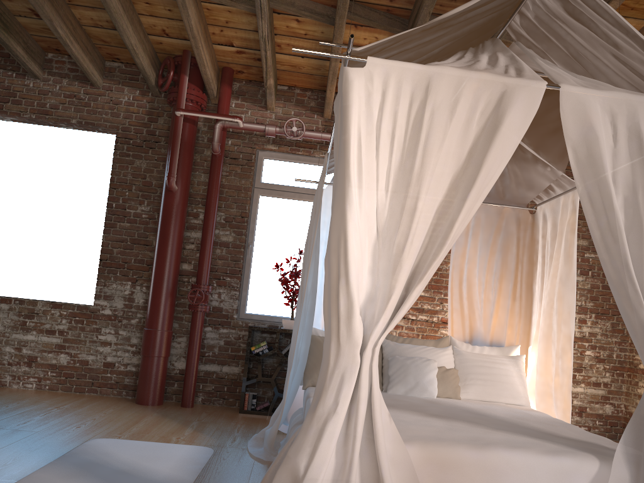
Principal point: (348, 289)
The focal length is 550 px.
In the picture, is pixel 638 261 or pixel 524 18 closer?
pixel 638 261

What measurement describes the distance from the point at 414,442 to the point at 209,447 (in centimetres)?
201

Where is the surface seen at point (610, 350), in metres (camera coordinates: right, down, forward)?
(2.83, 0.66, 6.02)

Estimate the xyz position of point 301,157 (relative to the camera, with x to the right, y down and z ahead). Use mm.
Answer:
(-516, -1399, 5884)

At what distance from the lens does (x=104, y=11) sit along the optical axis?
15.6ft

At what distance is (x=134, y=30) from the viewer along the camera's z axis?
4730 mm

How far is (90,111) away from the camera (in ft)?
18.5

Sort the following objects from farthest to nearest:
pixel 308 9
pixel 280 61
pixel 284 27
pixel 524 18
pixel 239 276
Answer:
pixel 239 276
pixel 280 61
pixel 284 27
pixel 308 9
pixel 524 18

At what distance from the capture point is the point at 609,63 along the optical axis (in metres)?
2.73

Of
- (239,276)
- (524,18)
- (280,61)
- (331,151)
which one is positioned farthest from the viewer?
(239,276)

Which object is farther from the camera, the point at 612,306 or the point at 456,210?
the point at 612,306

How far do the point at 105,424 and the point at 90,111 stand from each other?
10.6 feet

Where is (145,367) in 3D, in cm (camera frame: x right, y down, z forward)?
(-194, 74, 527)

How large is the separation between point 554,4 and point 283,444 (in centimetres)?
320

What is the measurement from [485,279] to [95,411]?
3489mm

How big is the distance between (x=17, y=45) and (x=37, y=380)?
3.16 m

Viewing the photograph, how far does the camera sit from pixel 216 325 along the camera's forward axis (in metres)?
5.65

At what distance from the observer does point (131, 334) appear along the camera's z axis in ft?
18.3

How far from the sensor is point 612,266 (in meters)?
2.43

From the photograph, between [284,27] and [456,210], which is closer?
[456,210]

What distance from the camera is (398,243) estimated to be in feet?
7.51

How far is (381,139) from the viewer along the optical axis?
2309 mm

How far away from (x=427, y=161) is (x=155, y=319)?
12.5 ft
